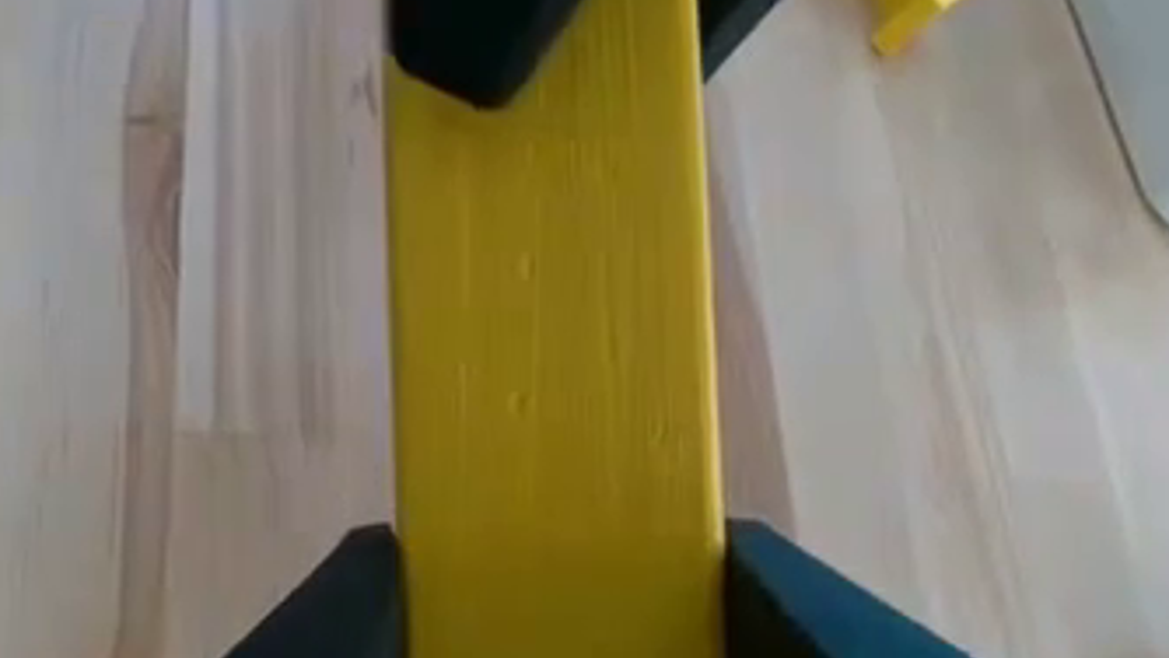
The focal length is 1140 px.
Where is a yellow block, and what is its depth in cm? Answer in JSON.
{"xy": [544, 197], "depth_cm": 10.2}
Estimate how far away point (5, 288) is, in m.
0.265
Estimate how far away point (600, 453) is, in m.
0.100
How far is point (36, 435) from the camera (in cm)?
25.7
